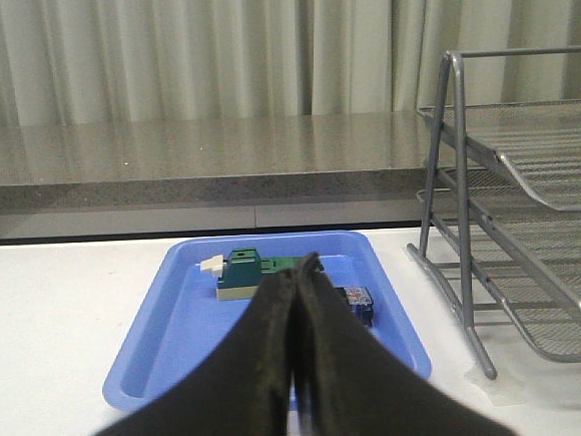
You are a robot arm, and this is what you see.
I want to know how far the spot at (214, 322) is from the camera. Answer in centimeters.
52.6
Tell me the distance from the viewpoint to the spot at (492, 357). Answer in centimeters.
45.6
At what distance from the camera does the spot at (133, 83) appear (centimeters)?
125.3
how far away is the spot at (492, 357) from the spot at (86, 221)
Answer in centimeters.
59.8
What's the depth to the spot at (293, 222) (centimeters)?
76.9
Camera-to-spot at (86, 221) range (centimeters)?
76.4
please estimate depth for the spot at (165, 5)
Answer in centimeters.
120.3
